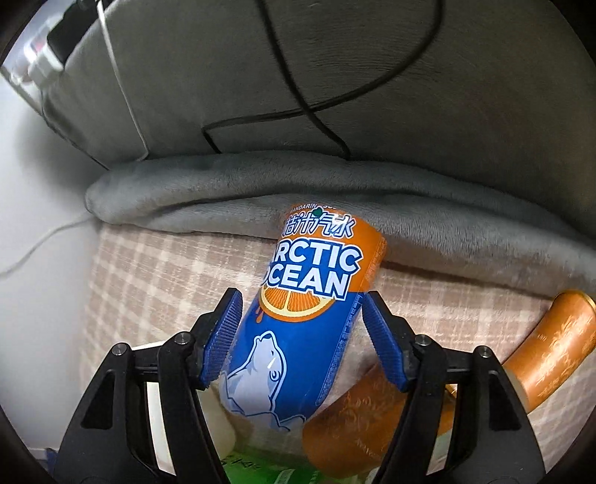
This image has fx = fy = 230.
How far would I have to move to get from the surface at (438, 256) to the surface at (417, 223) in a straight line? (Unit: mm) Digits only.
25
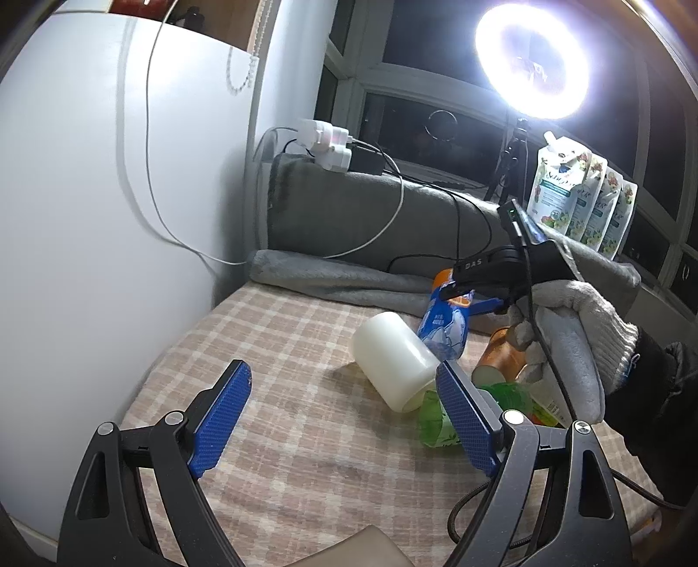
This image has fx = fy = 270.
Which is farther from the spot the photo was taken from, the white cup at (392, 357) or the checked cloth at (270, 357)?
checked cloth
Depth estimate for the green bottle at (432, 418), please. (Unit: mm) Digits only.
228
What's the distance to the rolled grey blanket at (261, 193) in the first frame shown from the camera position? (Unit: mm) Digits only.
145
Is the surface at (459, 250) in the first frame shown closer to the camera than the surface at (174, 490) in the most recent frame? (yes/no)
no
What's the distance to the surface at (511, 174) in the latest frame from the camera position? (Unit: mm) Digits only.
407
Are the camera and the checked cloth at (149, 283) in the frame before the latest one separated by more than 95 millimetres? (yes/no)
yes
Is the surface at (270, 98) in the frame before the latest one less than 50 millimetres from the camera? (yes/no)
no
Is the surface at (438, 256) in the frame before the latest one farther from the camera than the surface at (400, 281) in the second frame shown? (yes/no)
no
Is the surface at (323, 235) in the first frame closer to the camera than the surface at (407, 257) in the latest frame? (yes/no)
yes
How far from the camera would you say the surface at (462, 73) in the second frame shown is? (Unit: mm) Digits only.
776
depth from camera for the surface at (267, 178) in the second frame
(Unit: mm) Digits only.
412
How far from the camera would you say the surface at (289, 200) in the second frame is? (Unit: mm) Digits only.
432
